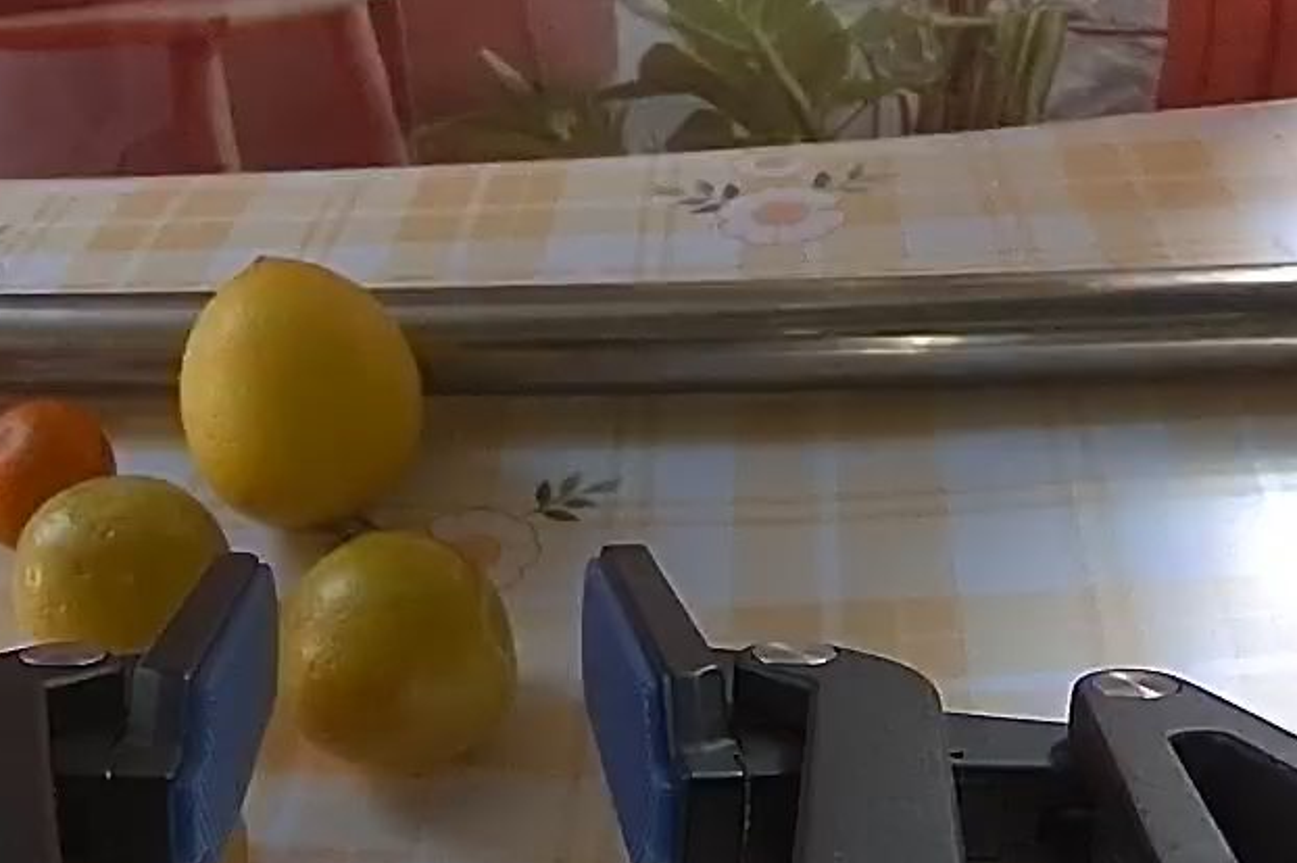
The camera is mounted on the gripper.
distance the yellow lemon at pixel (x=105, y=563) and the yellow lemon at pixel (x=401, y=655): 70 mm
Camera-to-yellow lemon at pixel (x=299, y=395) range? 340 mm
